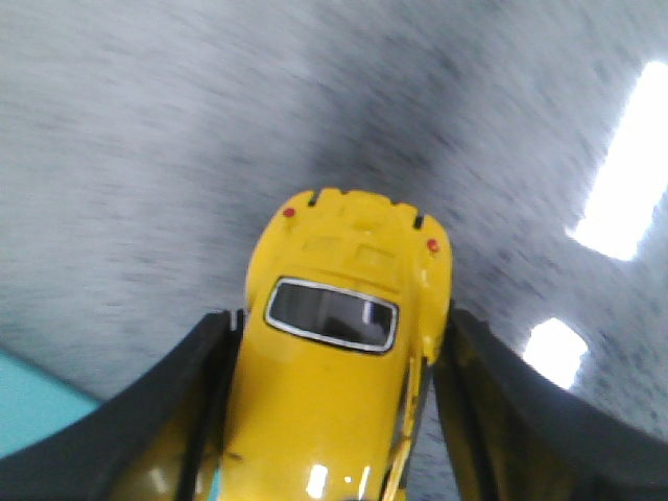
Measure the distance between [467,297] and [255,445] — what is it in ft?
0.297

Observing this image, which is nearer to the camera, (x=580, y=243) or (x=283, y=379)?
(x=283, y=379)

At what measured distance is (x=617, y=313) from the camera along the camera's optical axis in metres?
0.151

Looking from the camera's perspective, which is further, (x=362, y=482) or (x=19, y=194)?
(x=19, y=194)

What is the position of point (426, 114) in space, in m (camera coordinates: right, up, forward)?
(0.028, 0.035, 0.157)

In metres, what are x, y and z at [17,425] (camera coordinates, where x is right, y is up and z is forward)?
(-0.146, -0.091, 0.237)

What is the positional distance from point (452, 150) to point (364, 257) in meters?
0.067

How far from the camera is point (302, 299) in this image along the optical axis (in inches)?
3.98

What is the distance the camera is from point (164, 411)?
3.03 inches

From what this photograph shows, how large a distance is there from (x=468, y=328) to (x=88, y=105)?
16.5 centimetres

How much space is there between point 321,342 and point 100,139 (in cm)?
14.2

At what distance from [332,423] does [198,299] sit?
11.4cm

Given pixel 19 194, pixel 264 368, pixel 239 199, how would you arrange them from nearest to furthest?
pixel 264 368 < pixel 239 199 < pixel 19 194

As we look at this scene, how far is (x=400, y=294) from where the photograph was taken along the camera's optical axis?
4.04 inches

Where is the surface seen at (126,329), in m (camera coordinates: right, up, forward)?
(-0.084, -0.041, 0.209)

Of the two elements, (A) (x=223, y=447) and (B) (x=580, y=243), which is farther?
(B) (x=580, y=243)

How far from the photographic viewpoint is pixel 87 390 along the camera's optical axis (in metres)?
0.221

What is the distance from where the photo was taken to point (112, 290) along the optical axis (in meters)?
0.208

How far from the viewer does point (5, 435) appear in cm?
24.1

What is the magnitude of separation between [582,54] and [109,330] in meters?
0.197

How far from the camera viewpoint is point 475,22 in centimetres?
14.8

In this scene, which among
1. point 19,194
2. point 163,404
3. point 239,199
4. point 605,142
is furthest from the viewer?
point 19,194

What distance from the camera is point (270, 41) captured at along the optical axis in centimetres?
16.8
